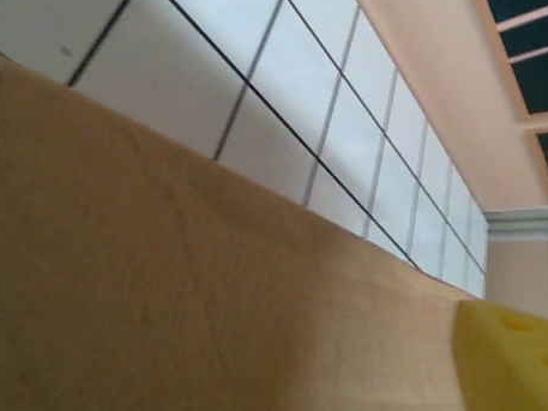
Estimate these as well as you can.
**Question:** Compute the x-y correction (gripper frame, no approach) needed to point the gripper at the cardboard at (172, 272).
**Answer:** Left: 2.2 inches, then down: 2.5 inches.

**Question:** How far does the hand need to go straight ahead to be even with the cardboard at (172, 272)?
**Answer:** 3.5 inches.

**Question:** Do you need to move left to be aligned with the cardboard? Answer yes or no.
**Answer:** Yes.

